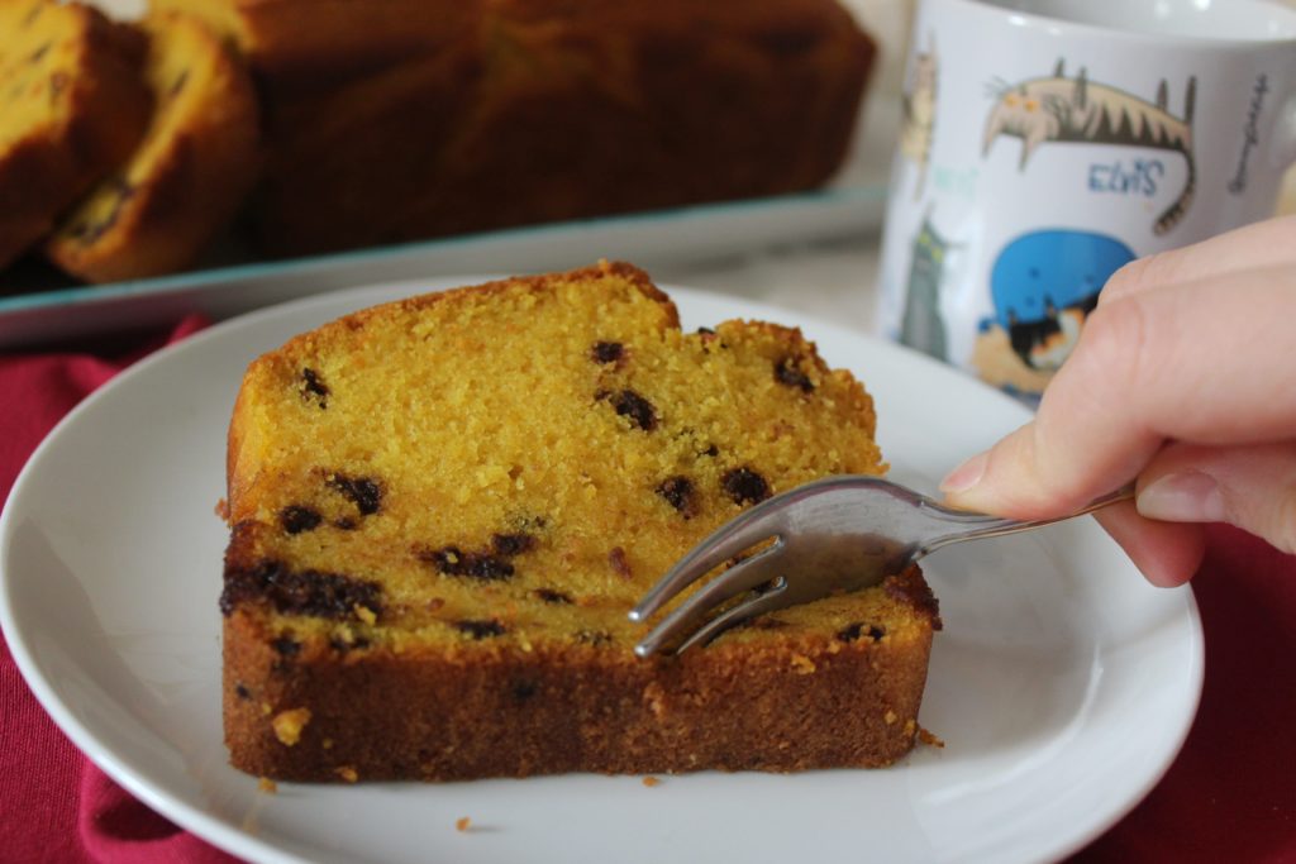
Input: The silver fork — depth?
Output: about 28.0 cm
